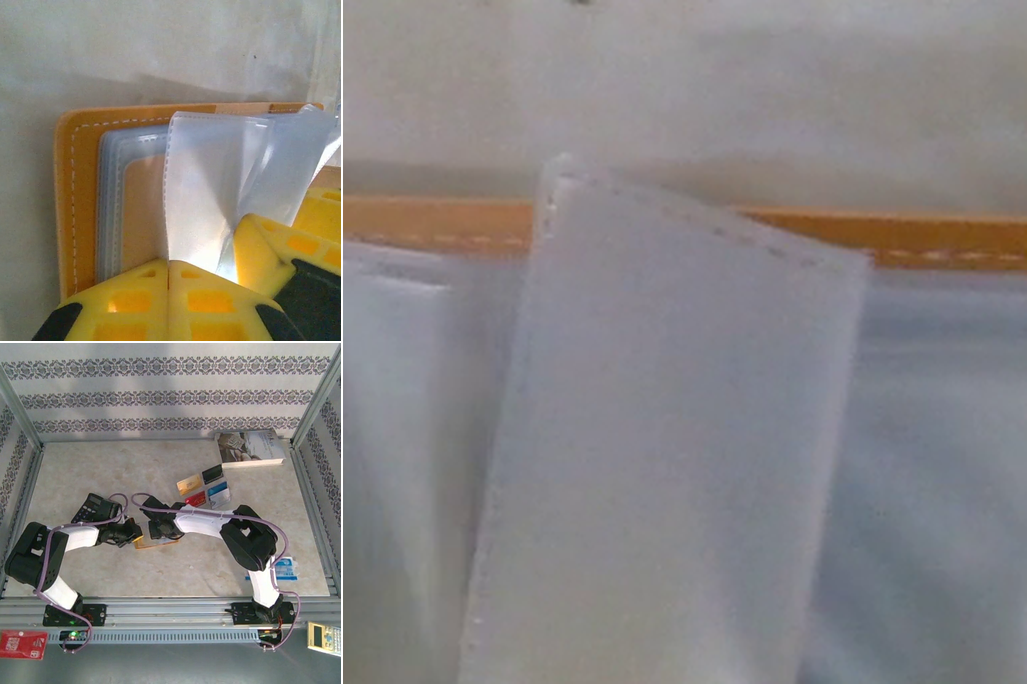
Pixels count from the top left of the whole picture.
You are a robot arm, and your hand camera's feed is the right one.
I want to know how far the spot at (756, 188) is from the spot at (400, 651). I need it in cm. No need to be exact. 5 cm
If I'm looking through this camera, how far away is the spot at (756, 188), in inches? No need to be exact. 4 in
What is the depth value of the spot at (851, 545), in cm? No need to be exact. 9 cm
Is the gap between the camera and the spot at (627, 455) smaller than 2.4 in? no
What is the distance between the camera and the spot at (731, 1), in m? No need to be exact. 0.09 m
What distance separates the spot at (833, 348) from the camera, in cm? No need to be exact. 8 cm
